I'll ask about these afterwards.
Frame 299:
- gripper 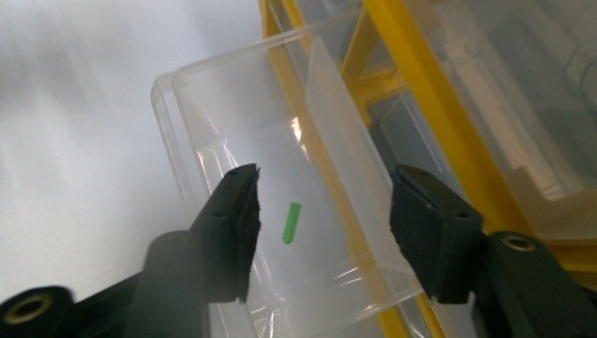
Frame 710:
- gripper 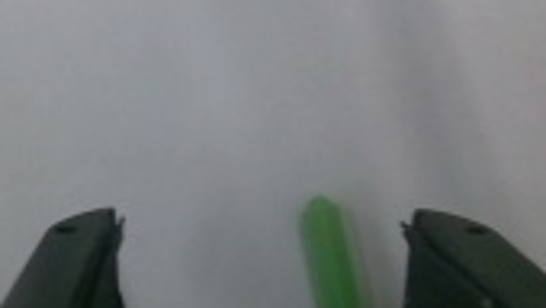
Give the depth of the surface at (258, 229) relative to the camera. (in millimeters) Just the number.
124
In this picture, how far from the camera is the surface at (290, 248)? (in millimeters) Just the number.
124
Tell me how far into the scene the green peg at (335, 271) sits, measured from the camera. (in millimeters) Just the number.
122
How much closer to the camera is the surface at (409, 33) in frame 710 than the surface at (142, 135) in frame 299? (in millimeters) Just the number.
195
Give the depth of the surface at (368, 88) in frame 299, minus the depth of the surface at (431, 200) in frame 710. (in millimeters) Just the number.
85
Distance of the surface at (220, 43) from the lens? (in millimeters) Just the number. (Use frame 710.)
130
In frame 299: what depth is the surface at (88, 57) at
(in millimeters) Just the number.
345
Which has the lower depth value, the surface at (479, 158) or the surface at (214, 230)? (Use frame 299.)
surface at (214, 230)
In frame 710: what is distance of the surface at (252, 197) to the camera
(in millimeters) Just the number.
125
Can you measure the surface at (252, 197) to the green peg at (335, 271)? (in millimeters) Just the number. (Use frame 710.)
20
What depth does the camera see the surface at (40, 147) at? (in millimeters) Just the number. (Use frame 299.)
314
